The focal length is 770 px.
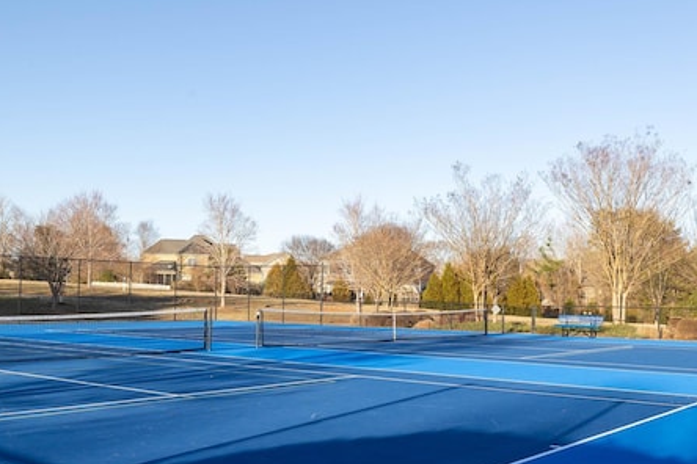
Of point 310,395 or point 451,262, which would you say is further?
point 451,262

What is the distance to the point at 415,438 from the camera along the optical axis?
943 centimetres

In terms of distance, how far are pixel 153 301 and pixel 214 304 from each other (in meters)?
3.80

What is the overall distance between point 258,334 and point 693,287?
32088 millimetres

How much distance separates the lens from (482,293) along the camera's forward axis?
4227 centimetres

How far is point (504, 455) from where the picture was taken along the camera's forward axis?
8.46 meters

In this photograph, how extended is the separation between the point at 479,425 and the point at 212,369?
8303 mm

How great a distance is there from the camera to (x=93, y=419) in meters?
10.2

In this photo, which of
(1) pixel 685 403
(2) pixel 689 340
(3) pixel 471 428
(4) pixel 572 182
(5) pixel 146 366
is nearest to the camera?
(3) pixel 471 428

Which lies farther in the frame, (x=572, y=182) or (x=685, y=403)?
(x=572, y=182)

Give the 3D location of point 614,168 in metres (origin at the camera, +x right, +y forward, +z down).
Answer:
(13.61, 40.09, -3.24)

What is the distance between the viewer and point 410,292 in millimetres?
54930

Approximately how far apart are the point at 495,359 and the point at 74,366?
10756mm

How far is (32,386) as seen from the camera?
13493mm

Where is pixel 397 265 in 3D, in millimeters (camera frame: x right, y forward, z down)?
(2966, 46319, 2045)

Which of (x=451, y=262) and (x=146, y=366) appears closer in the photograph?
(x=146, y=366)

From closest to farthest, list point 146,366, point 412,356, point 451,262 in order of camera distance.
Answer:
point 146,366 → point 412,356 → point 451,262

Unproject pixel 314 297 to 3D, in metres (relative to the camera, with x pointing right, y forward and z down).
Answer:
(-2.74, 61.81, 5.28)

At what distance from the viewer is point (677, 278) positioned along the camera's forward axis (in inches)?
1825

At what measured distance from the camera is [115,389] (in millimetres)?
13328

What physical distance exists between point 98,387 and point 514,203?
3208 centimetres

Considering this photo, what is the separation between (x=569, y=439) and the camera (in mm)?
9487

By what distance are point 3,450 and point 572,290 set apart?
182 ft
